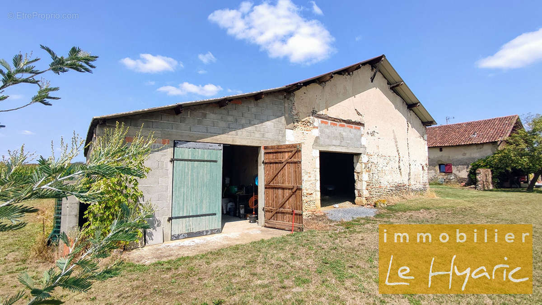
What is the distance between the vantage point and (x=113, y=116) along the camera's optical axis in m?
5.09

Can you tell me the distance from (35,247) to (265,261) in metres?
4.69

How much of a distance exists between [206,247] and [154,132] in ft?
9.07

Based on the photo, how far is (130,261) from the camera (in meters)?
4.62

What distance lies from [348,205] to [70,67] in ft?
35.1

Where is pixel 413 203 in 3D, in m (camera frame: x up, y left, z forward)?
(-2.21, -6.18, 11.23)

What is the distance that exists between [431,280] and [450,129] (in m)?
24.1

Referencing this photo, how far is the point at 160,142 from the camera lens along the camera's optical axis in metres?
5.91

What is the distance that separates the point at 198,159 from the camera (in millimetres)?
6418

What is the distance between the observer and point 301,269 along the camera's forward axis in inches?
167

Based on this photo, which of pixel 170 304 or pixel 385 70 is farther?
pixel 385 70

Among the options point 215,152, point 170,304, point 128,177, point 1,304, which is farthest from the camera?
point 215,152

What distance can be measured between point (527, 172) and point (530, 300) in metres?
20.5

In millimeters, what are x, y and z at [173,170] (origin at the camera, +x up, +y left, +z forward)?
(-414, 2271, 6035)

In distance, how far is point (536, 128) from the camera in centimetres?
1692

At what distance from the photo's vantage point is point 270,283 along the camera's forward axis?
12.3 feet

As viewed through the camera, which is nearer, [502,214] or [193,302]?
[193,302]

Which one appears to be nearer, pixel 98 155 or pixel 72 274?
pixel 98 155

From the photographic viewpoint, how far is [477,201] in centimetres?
1198

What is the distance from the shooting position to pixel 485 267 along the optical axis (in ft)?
14.0

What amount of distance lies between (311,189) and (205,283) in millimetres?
5797

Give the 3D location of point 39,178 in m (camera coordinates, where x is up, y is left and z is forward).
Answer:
(-0.13, 1.12, 1.25)

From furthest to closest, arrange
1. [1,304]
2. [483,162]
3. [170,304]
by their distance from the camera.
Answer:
1. [483,162]
2. [170,304]
3. [1,304]
